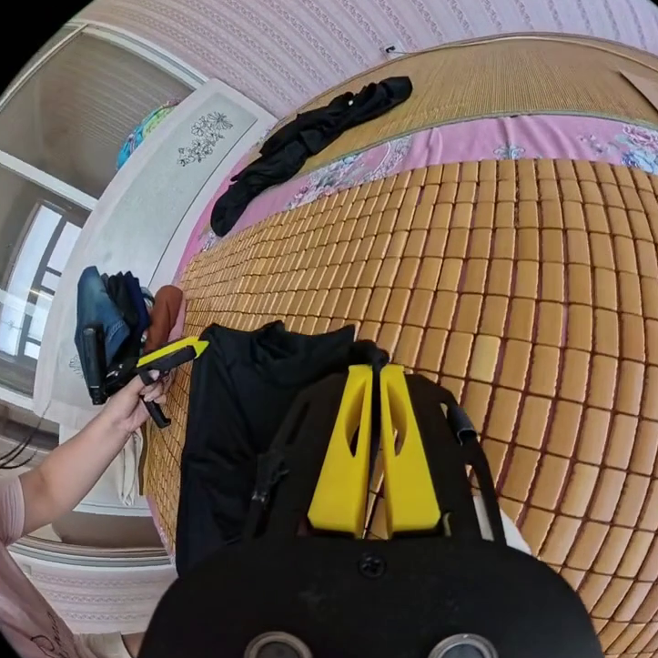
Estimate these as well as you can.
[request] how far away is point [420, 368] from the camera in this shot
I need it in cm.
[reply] Approximately 20.4 cm.
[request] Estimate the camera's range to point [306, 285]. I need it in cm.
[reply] Approximately 35.9 cm.
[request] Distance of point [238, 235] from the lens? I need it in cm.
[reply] Approximately 65.5 cm.
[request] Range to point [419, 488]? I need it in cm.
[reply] Approximately 5.7 cm.
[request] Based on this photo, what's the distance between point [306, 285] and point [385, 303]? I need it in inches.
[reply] Approximately 5.5 in.
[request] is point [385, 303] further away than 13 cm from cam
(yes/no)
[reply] Yes.
